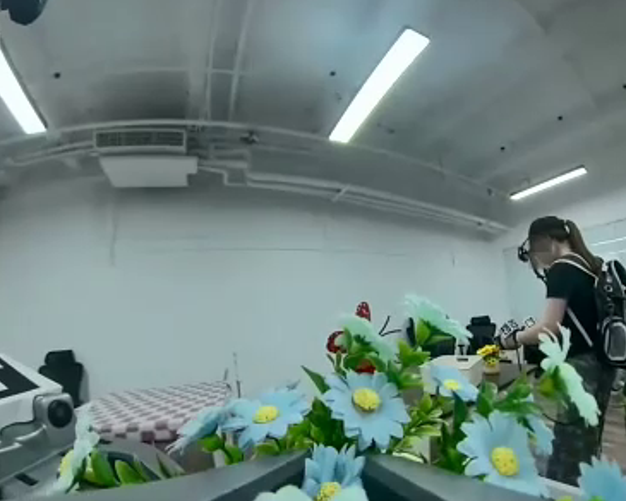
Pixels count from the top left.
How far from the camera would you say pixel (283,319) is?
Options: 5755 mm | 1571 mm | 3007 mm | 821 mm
3007 mm
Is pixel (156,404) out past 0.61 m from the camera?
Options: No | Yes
Yes
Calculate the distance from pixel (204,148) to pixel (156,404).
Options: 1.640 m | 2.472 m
2.472 m
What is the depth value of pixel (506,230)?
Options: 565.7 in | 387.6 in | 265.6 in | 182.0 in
182.0 in
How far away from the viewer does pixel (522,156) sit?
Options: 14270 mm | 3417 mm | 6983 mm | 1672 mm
3417 mm
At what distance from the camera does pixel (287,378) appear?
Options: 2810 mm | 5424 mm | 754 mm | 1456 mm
2810 mm
